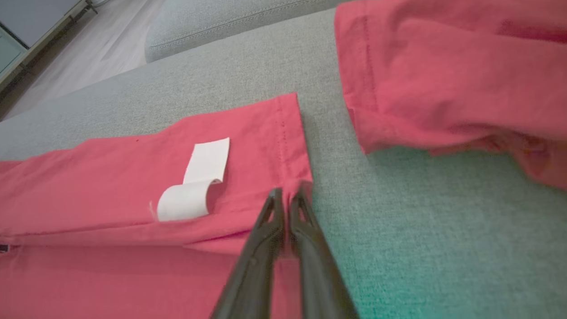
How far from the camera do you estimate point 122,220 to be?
0.12 meters

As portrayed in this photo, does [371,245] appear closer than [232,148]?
Yes

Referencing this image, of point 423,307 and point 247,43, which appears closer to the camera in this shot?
point 423,307

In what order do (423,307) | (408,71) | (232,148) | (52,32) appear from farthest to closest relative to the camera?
1. (52,32)
2. (232,148)
3. (408,71)
4. (423,307)

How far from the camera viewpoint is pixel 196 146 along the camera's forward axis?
15.1 cm

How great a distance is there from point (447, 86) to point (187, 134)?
6.14 inches

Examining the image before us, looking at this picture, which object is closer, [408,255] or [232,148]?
[408,255]

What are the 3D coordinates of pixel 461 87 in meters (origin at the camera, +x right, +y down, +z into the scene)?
(0.079, -0.032, 0.099)

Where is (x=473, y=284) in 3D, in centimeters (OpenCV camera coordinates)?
(8.5, 5.6, 9.2)

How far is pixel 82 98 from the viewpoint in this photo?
299 millimetres

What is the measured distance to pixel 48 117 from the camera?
0.970 ft

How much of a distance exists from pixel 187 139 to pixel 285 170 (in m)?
0.08

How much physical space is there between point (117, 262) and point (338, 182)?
0.465ft

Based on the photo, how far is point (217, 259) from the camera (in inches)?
4.51

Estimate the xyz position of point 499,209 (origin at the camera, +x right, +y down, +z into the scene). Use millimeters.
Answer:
(108, 25, 105)

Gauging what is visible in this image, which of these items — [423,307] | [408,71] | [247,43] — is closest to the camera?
[423,307]

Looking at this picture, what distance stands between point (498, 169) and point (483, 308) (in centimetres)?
7.2

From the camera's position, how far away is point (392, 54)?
0.12 metres

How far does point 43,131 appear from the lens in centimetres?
27.2

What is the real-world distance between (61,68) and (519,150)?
8.113 ft

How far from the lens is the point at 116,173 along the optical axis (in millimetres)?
154

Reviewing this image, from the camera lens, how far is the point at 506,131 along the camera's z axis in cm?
9.0

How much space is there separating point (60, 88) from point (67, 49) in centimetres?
77.0
